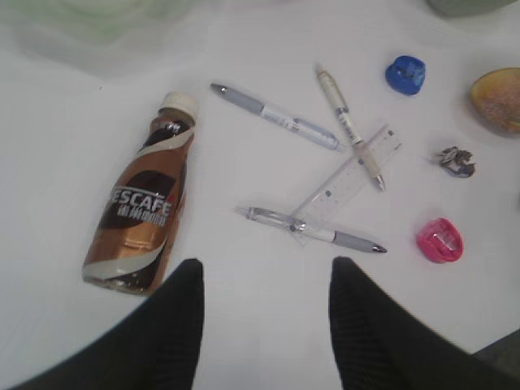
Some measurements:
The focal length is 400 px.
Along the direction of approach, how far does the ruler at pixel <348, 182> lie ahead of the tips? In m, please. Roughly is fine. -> The ruler at pixel <348, 182>: 0.26 m.
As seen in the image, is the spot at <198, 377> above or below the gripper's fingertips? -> The spot at <198, 377> appears below the gripper's fingertips in the image.
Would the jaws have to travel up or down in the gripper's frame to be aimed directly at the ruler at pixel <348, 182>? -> Go down.
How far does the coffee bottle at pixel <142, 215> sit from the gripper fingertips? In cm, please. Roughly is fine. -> 19 cm away.
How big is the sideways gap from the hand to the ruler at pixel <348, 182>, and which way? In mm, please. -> 82 mm right, approximately.
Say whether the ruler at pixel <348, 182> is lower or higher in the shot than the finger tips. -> The ruler at pixel <348, 182> is higher in the shot.
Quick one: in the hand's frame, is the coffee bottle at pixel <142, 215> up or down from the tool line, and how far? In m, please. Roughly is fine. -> You'd move 0.05 m down.
